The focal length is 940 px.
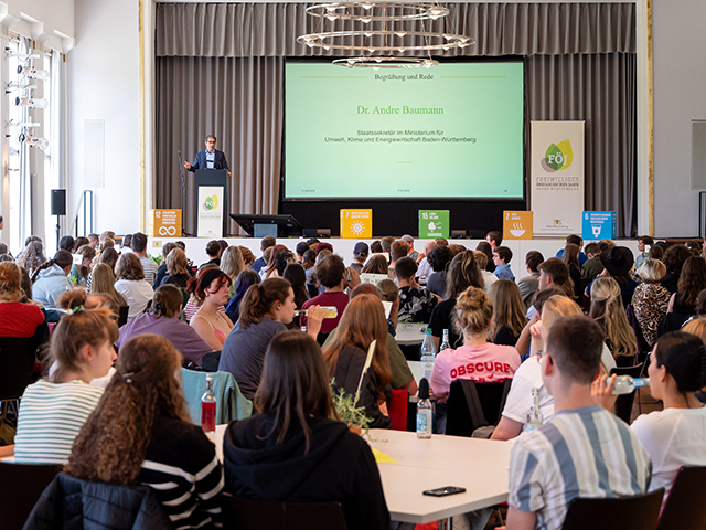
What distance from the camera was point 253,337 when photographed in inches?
177

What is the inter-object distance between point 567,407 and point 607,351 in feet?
5.75

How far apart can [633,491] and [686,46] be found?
15.6m

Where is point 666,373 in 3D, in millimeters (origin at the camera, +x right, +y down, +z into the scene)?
(980, 339, 2912)

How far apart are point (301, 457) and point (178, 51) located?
15.7 metres

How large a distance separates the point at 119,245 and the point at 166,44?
411 centimetres

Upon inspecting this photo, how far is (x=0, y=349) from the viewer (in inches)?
224

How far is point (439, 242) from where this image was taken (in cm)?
1009

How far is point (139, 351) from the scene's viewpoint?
2524mm

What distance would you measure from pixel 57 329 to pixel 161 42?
14.8 metres

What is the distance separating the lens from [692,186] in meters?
16.7

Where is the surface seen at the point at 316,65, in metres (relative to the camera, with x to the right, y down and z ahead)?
(-0.68, -3.67, 17.29)

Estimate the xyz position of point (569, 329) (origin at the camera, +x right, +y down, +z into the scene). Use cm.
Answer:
(60, 18, 260)

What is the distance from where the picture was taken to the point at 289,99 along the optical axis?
17378mm

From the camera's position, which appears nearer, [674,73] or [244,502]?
[244,502]

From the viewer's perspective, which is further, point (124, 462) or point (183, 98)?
point (183, 98)

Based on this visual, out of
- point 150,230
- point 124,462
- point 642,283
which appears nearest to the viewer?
point 124,462

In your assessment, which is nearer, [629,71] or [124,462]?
[124,462]

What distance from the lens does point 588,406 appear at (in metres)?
2.52

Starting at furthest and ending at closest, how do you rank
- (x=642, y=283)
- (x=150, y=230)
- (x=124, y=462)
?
(x=150, y=230) > (x=642, y=283) > (x=124, y=462)

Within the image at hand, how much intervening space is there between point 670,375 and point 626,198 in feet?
49.1

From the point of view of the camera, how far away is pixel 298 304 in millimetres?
6514

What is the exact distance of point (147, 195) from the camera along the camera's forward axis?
17117mm
